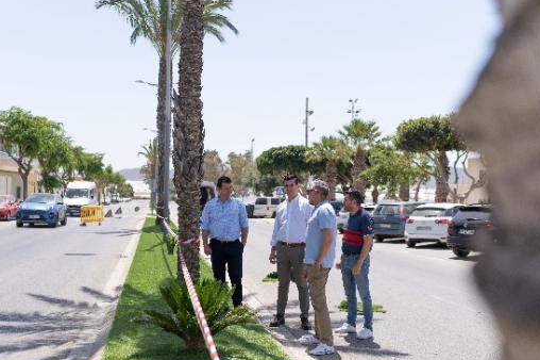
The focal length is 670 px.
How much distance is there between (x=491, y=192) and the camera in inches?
25.4

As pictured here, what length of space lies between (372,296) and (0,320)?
637 centimetres

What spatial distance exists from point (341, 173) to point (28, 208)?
139ft

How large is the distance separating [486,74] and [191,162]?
10.5m

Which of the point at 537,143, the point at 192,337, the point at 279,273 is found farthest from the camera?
the point at 279,273

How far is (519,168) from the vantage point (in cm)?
62

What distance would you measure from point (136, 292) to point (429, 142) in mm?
38136

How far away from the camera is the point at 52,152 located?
67.2 metres

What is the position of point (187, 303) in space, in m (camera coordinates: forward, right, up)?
(7.32, -0.90, -1.34)

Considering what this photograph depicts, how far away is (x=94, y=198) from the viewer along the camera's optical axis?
49.8m

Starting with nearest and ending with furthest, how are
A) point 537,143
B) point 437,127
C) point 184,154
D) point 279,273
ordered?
point 537,143
point 279,273
point 184,154
point 437,127

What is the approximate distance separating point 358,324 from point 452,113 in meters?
9.19

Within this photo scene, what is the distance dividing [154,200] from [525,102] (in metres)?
56.6

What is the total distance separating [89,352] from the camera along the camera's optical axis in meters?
7.62

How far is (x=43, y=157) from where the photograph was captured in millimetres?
68992

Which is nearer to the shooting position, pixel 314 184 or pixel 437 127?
pixel 314 184

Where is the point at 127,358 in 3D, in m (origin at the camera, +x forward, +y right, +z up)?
(6.85, -1.47, -1.83)

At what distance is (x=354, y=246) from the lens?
8.41 meters

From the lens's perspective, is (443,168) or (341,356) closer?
(341,356)

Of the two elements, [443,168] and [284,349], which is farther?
[443,168]

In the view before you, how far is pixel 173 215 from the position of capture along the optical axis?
56.7 metres

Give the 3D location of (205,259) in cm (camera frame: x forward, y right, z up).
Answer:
(1782, -171, -210)

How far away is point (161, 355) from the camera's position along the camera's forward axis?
7026 mm
